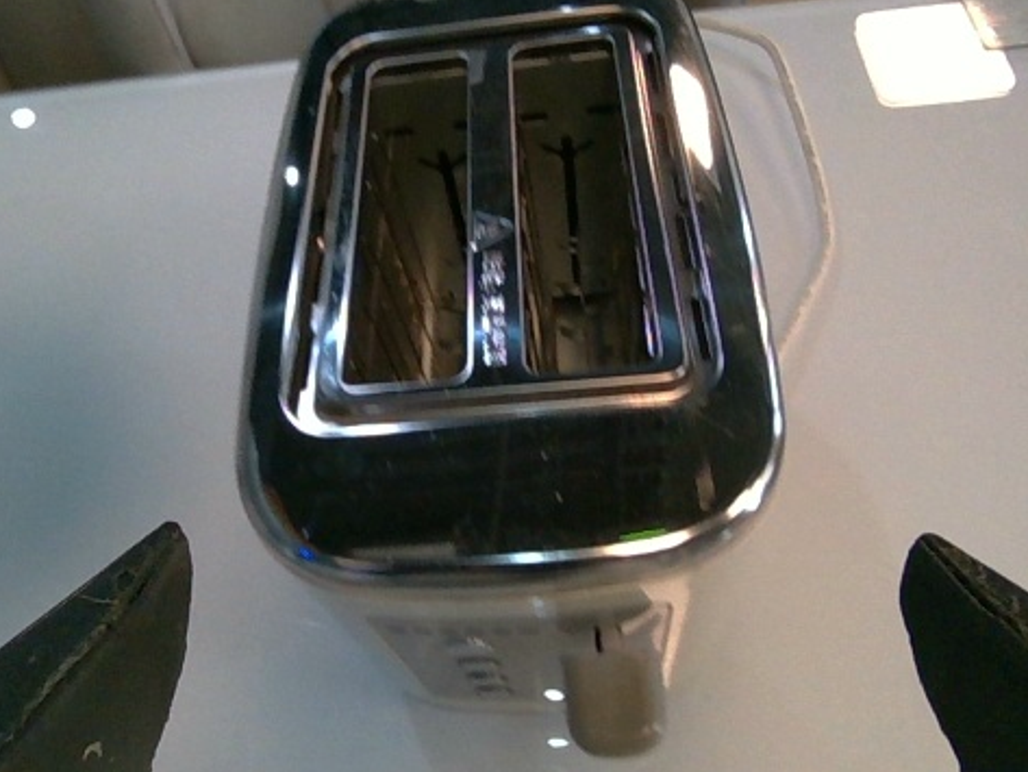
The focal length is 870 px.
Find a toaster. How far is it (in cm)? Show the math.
Location: (514, 409)
Opposite edges: (253, 308), (777, 383)
Span in the image = √((777 − 253)² + (383 − 308)²) = 529 px
Physical span ≈ 15.3 cm
Depth = focal length × physical span ÷ span in the image = 870 × 15.3 ÷ 529 = 25.2 cm
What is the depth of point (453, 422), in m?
0.229
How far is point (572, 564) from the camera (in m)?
0.209
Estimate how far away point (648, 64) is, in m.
0.305
